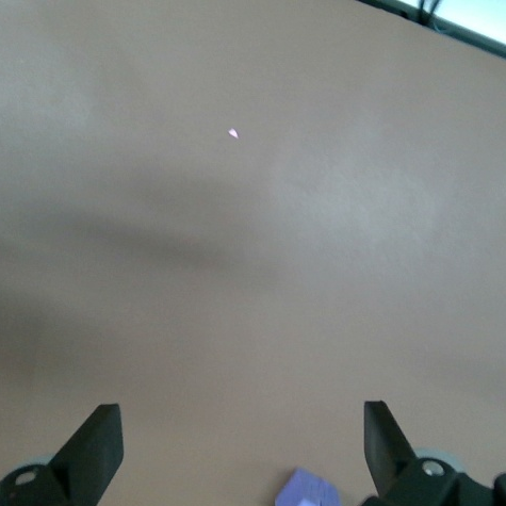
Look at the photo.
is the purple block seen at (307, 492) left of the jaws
no
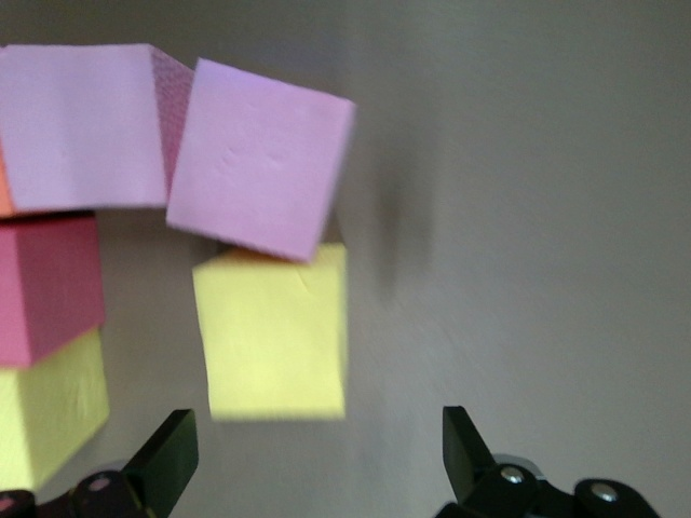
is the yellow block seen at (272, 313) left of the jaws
yes
